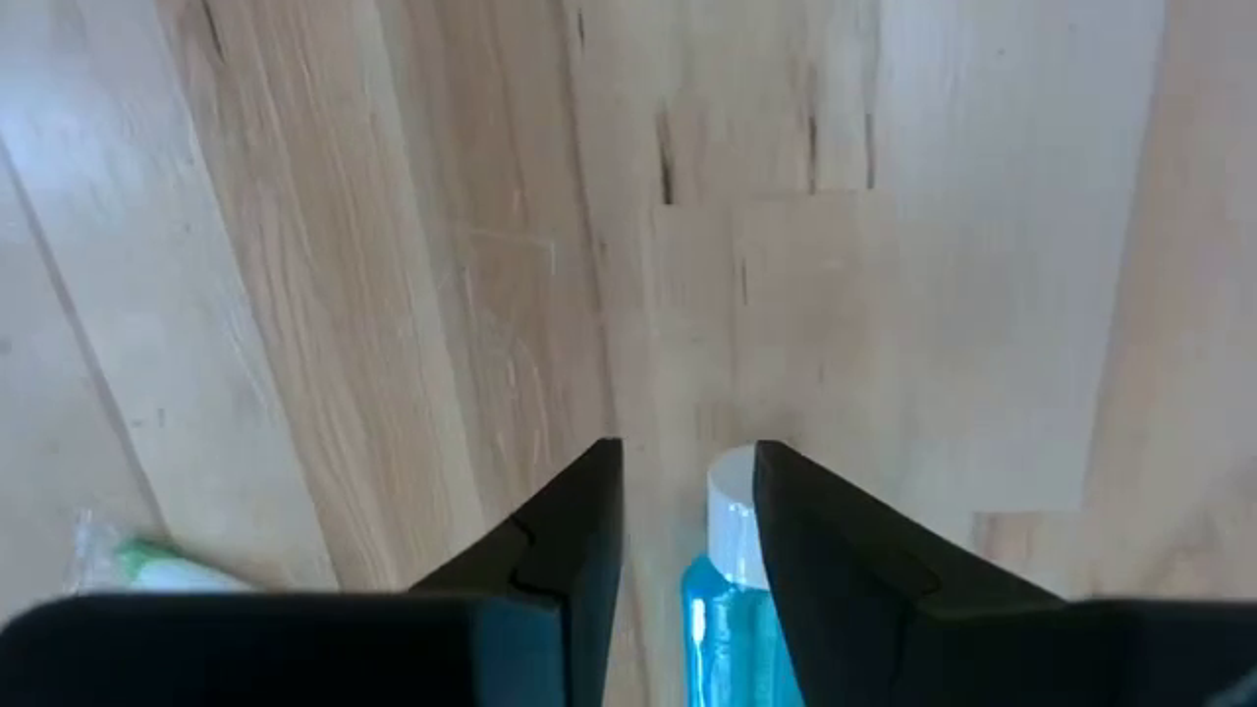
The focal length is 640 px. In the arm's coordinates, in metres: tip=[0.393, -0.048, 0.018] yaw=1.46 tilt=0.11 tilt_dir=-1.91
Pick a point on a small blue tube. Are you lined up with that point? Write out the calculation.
Small blue tube: pixel (725, 560)
Spot straight below the gripper: (693, 402)
Error right in the image ≈ 0.008 m
Error up in the image ≈ -0.032 m
Image right, in the arm's axes = (cos(yaw), sin(yaw)) = (cos(1.46), sin(1.46)) = (0.111, 0.994)
Image up, in the arm's axes = (-sin(yaw), cos(yaw)) = (-0.994, 0.111)
Move = error right * image right + error up * image up = 0.008 * (0.111, 0.994) + (-0.032) * (-0.994, 0.111) = (0.033, 0.004) m
Target = tip + move = (0.393, -0.048) + (0.033, 0.004) = (0.426, -0.044) m
Length of the move = sqrt(0.033^2 + 0.004^2) = 0.033 m
Lined up (within 0.02 m)? 0.033 >= 0.02, so no
